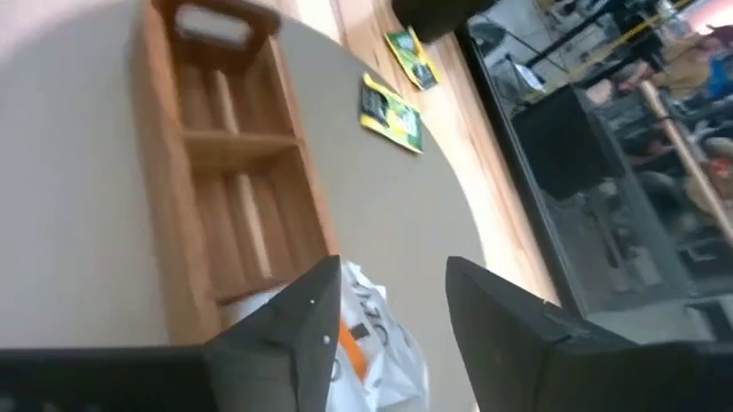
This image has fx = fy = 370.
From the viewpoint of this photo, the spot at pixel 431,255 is 0.328 meters away.
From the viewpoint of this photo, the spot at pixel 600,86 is 2.610 meters away.
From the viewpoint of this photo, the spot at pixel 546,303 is 0.076 meters away.
